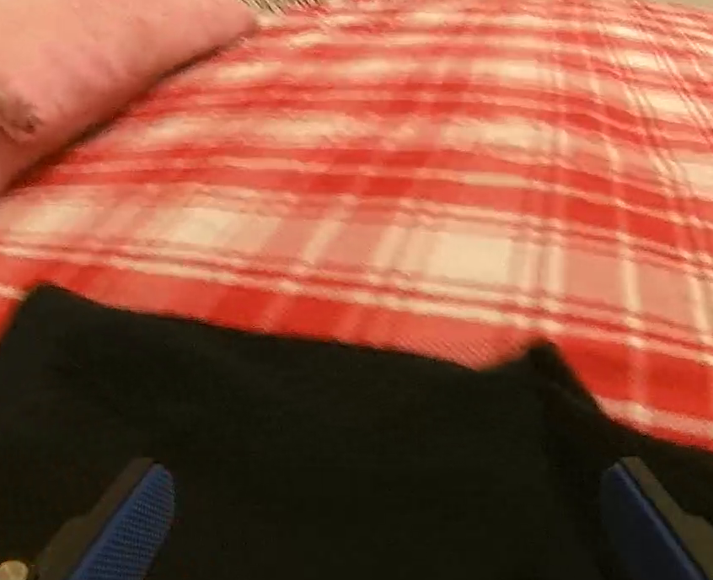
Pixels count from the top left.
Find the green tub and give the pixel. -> Can't see any green tub
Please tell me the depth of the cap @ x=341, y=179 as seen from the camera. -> Cap not found
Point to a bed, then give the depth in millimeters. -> x=484, y=164, 347 mm
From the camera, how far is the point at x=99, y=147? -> Roughly 491 mm
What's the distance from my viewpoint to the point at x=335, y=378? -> Roughly 189 mm
